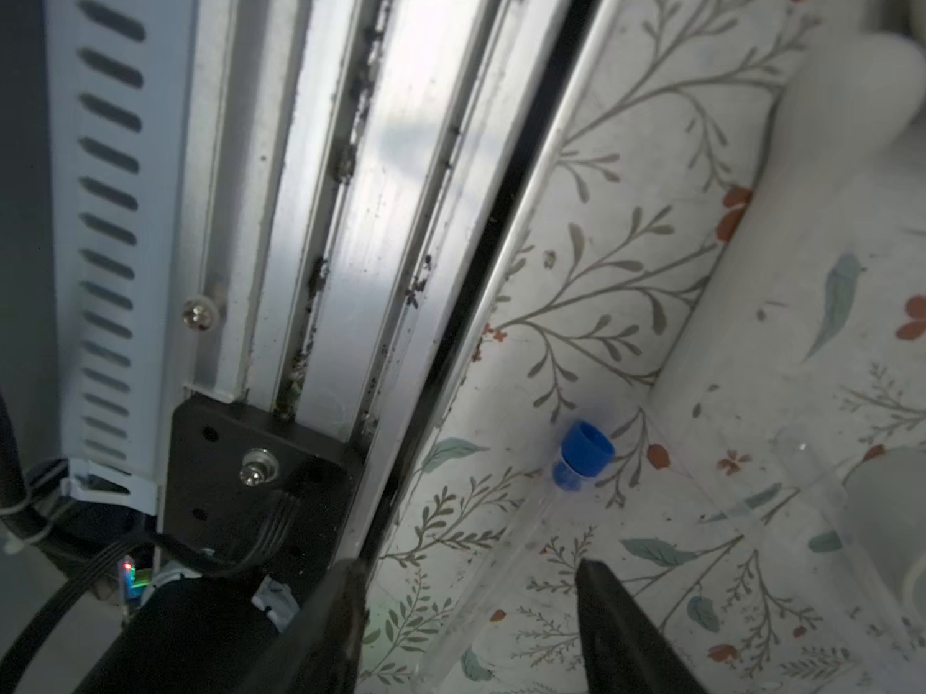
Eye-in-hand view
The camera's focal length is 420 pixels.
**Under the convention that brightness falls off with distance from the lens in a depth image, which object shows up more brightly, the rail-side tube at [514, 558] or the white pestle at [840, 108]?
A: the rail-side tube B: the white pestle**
B

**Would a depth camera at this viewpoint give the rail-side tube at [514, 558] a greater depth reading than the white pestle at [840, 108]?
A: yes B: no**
A

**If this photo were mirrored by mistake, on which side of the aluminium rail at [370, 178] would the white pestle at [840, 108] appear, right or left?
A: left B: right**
A

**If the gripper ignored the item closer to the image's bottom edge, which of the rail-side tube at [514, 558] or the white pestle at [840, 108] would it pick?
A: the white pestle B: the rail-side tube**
A

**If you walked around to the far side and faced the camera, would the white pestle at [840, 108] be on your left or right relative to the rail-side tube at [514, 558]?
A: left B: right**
A

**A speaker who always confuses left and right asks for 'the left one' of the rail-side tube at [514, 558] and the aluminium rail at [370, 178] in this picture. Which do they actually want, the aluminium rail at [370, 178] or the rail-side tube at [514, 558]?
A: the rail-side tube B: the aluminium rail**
A

